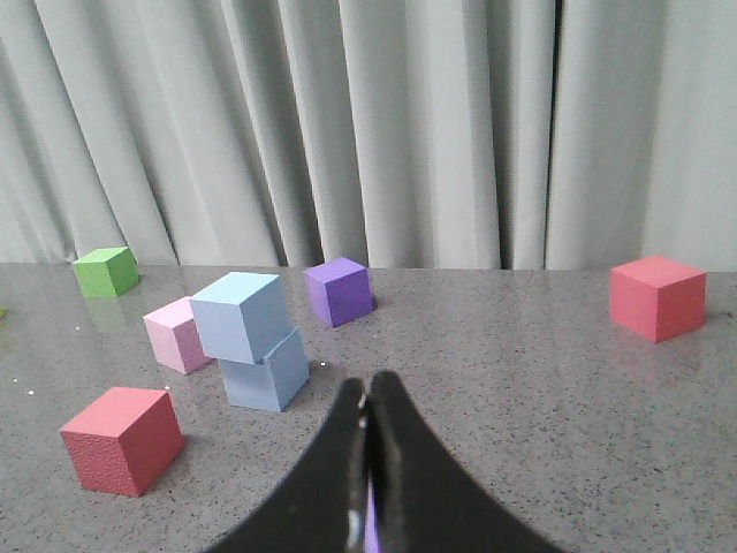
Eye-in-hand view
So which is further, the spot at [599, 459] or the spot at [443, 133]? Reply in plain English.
Farther: the spot at [443, 133]
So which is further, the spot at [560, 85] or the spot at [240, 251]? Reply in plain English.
Farther: the spot at [240, 251]
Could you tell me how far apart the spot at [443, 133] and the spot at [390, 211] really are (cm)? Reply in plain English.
That's roughly 14.1 cm.
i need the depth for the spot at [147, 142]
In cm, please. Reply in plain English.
It's 93.0 cm away.
